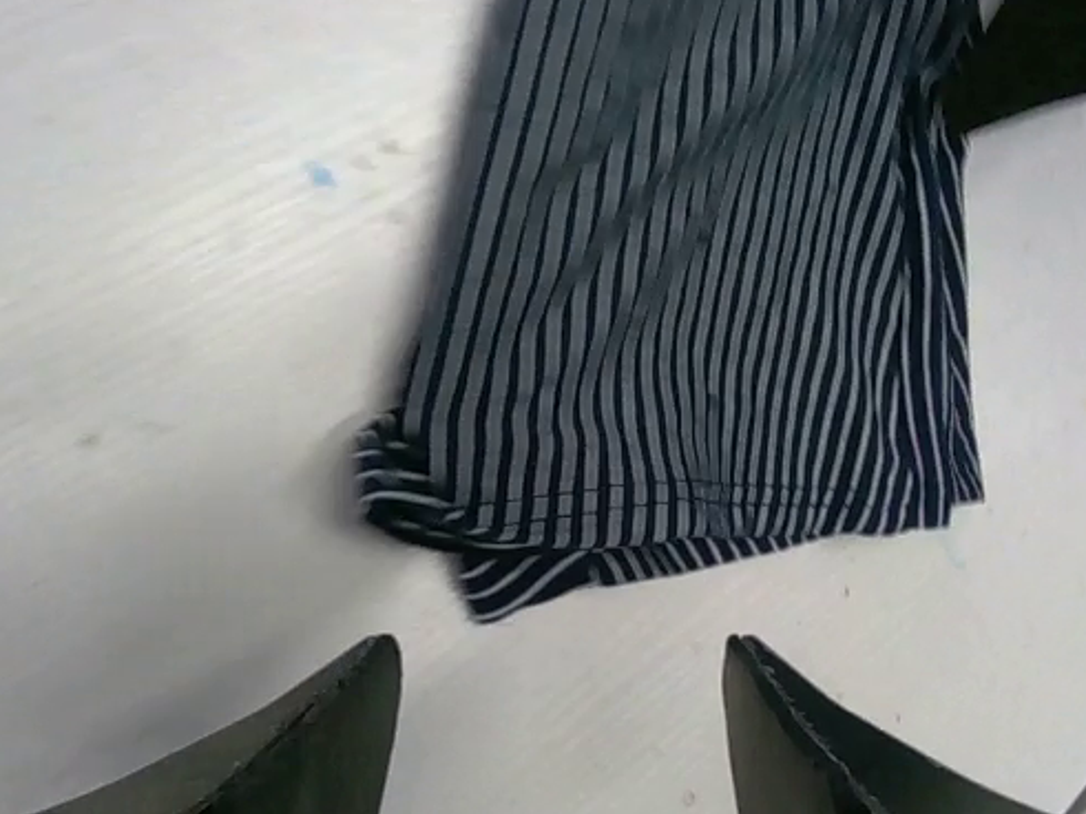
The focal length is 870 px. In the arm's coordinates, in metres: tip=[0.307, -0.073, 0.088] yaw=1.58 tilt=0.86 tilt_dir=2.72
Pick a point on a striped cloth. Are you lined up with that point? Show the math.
Striped cloth: pixel (688, 357)
Where the gripper would land if lowered straight down: (436, 578)
Offset right in the picture ≈ 0.073 m
Offset up in the picture ≈ 0.058 m
Picture right, in the arm's axes = (cos(yaw), sin(yaw)) = (cos(1.58), sin(1.58)) = (-0.009, 1.000)
Picture up, in the arm's axes = (-sin(yaw), cos(yaw)) = (-1.000, -0.009)
Move = offset right * picture right + offset up * picture up = 0.073 * (-0.009, 1.000) + 0.058 * (-1.000, -0.009) = (-0.059, 0.072) m
Goal = tip + move = (0.307, -0.073) + (-0.059, 0.072) = (0.248, -0.001) m
Distance to move = sqrt((-0.059)^2 + 0.072^2) = 0.093 m
Lined up (within 0.02 m)? 0.093 >= 0.02, so no
